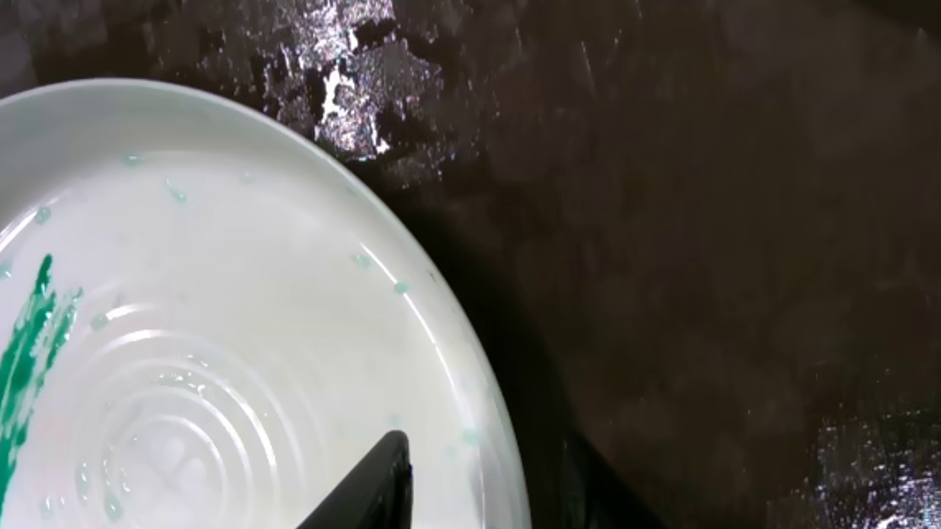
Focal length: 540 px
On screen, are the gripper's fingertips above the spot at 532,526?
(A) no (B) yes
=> B
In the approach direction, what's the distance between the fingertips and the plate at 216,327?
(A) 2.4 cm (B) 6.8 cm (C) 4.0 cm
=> C
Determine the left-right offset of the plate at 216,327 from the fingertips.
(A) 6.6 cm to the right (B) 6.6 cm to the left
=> B
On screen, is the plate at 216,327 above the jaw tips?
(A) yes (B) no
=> A
